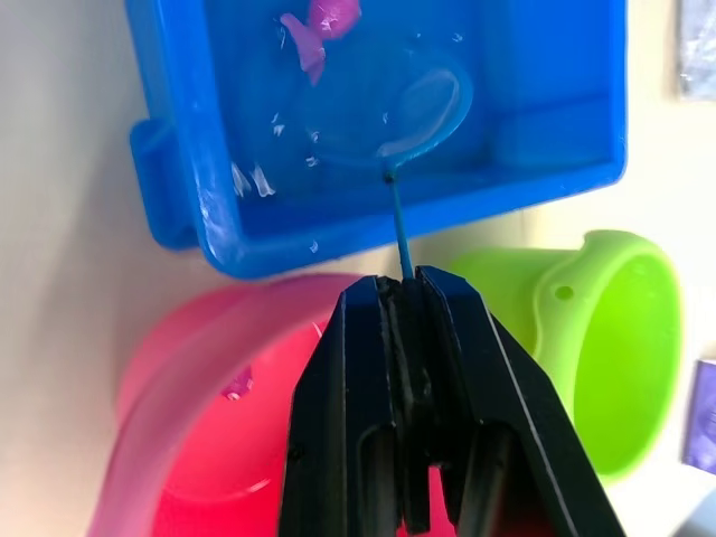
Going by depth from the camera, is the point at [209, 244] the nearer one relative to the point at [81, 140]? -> yes
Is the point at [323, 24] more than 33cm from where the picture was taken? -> no
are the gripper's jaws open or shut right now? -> looks closed
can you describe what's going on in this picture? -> a black gripper is reaching over a pale surface with a thin blue strand at its tip, over a blue plastic bin that has a shiny pinkish-purple thing in it. a pink container with a handle sits below, and a bright green cup lies to the right. a bit of something purple and something silvery show at the right edge.
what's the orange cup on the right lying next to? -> the cup's green, not orange; it's by the gripper
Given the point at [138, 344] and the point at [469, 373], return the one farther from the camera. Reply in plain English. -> The point at [138, 344], I'd say.
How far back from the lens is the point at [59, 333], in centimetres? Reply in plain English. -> About 15.0cm from the camera.
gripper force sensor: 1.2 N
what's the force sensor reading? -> the gripper force sensor reads 1.2 N.
